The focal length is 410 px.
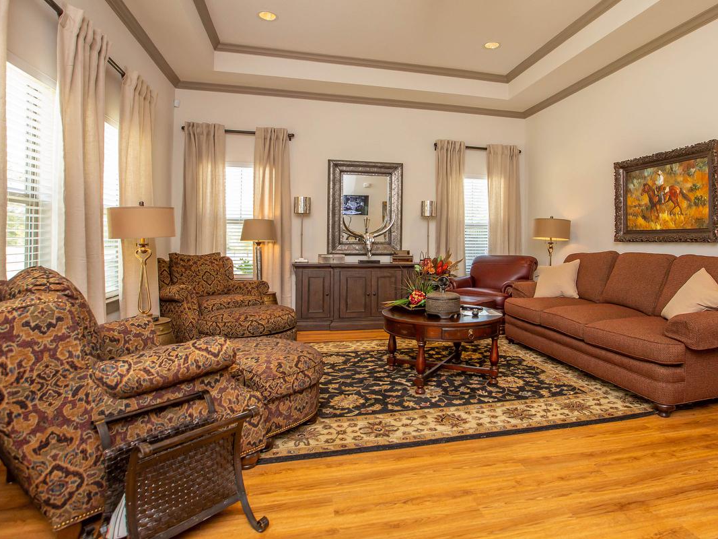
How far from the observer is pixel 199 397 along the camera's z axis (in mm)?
1713

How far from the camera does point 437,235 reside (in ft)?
19.5

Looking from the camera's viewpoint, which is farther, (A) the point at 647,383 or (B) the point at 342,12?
(B) the point at 342,12

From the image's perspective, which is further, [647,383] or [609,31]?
[609,31]

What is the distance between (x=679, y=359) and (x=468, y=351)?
1754 millimetres

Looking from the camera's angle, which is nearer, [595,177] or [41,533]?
[41,533]

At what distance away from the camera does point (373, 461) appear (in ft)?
6.97

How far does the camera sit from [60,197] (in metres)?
2.59

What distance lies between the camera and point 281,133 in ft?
17.5

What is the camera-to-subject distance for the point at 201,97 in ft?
17.2

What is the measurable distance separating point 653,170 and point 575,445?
10.9ft

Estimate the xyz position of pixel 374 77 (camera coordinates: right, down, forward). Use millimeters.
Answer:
(193, -2455, 5220)

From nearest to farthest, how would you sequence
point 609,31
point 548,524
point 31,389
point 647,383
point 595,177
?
point 31,389, point 548,524, point 647,383, point 609,31, point 595,177

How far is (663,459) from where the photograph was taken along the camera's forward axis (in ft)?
7.17

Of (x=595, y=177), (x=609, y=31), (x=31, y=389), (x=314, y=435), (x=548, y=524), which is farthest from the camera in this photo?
(x=595, y=177)

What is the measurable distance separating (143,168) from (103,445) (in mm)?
3113

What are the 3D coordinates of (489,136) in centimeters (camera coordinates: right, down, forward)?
(197, -201, 623)

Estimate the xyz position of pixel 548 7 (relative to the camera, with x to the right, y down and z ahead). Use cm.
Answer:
(183, -254, 399)

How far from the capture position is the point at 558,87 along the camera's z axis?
5.35 meters

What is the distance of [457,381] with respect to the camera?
333 cm

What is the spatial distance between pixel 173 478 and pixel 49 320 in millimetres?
714

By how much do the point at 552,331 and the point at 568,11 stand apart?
3.14m

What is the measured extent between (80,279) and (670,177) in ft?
17.2
